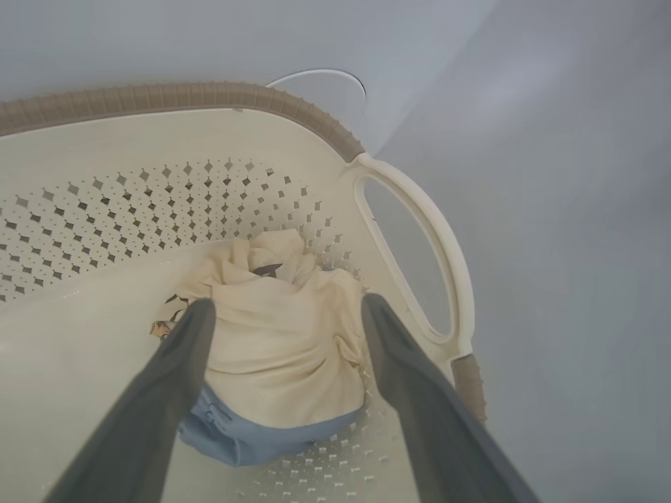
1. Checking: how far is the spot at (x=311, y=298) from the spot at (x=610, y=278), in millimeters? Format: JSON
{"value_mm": 416}
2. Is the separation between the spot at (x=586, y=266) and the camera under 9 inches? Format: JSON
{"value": false}
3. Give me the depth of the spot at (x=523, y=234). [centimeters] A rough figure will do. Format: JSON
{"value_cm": 41}
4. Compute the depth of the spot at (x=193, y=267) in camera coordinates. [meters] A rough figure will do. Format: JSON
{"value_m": 0.26}
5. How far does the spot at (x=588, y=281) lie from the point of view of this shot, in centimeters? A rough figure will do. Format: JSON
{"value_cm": 42}
